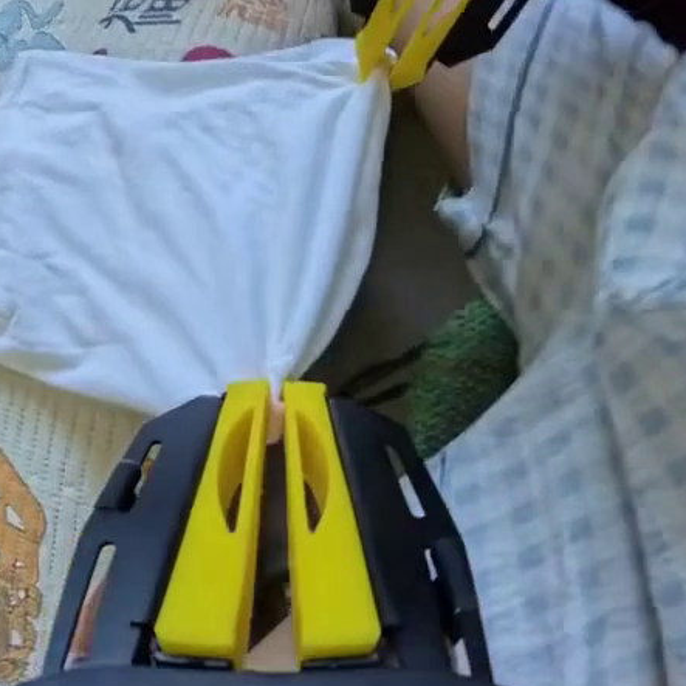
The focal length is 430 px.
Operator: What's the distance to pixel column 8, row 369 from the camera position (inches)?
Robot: 8.8 in.
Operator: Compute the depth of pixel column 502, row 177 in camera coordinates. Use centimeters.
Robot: 25.2 cm.
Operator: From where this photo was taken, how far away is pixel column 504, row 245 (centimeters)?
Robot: 25.7 cm.
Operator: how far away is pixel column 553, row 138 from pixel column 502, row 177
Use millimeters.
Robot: 48 mm.
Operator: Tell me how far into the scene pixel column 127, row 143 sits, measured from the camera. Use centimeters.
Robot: 24.1 cm.
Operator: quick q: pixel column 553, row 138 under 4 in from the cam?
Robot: No.
